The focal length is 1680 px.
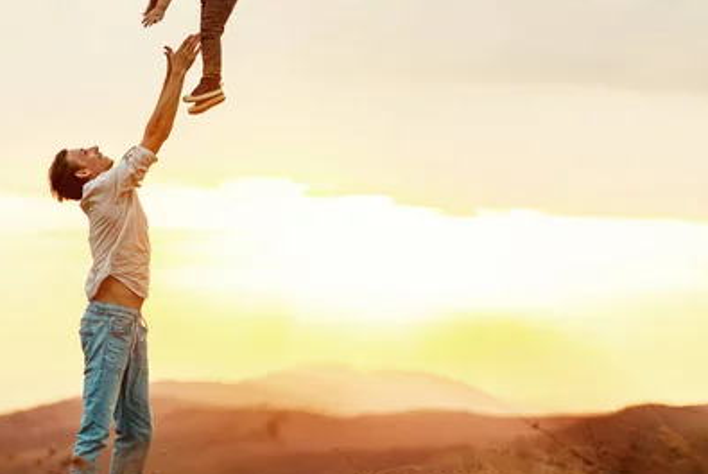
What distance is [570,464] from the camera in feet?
37.9

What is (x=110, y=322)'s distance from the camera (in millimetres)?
10834

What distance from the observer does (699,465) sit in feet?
35.4

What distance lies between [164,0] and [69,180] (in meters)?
1.45

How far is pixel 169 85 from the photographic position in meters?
11.2

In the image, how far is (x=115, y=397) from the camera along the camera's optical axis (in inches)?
428

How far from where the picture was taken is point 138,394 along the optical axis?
1116 centimetres

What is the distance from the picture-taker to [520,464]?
11.8 m

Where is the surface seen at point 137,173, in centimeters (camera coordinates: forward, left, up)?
(1092, 141, 41)

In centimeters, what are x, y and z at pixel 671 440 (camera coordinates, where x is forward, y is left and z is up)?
(1105, -206, -132)

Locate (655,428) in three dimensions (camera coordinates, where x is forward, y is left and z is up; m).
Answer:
(11.29, -2.00, -1.27)

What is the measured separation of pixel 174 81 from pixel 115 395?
6.95ft

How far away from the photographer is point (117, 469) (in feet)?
36.9

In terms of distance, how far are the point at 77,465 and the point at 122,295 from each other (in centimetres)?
114

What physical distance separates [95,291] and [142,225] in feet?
1.74

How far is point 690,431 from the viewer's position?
11.2m

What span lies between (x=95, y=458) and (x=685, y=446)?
3.82 meters

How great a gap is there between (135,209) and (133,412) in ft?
4.47
